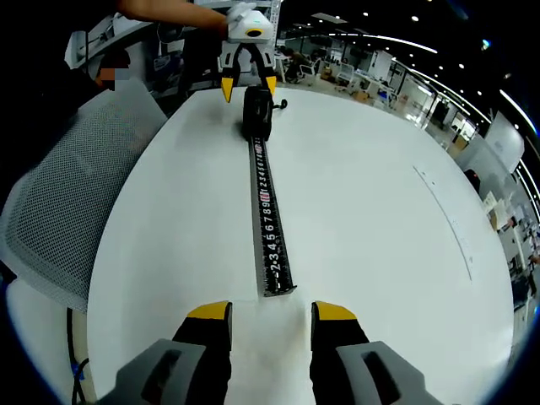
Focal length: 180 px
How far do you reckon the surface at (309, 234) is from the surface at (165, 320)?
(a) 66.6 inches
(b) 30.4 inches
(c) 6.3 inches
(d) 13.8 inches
(c) 6.3 inches
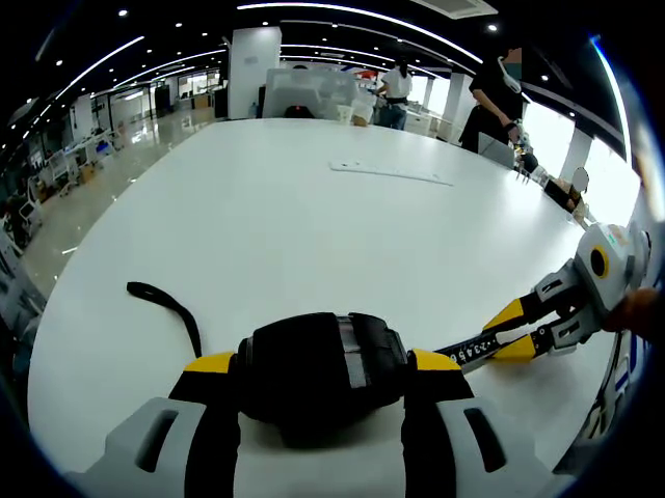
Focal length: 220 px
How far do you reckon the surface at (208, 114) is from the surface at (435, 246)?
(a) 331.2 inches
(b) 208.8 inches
(b) 208.8 inches
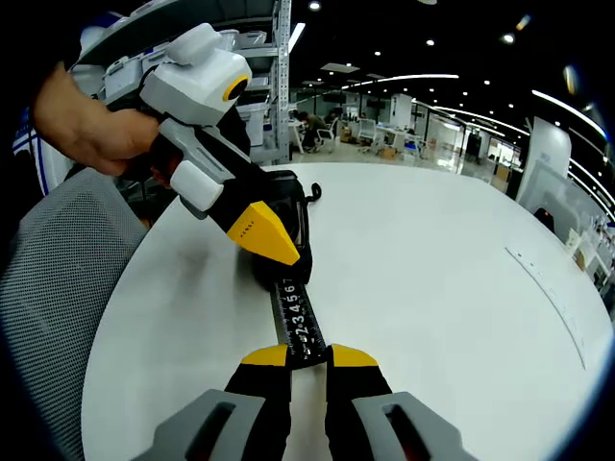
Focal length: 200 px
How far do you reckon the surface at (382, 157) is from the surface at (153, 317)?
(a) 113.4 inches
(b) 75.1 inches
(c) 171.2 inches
(c) 171.2 inches
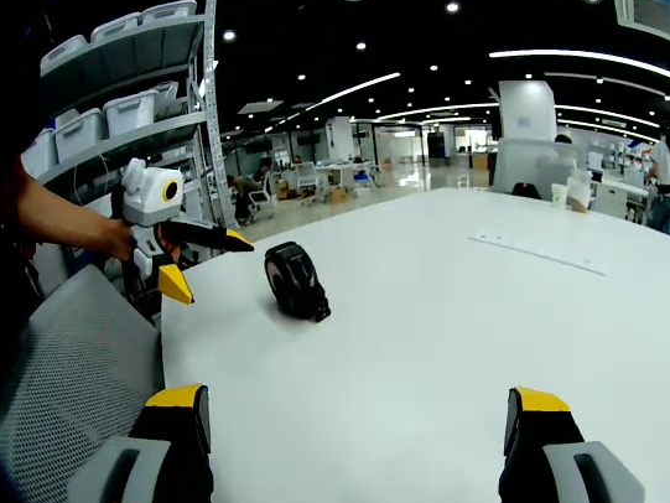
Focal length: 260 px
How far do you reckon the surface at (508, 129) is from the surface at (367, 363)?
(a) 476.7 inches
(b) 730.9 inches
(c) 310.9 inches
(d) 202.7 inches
(d) 202.7 inches
